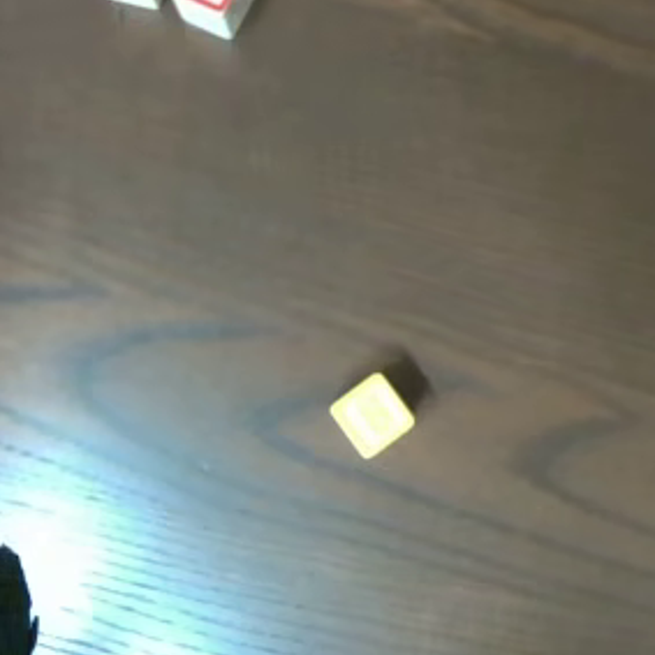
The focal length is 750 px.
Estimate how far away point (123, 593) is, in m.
0.37
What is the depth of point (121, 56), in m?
0.39
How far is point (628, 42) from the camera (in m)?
0.40
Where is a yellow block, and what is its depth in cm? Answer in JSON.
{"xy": [371, 413], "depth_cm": 35.3}
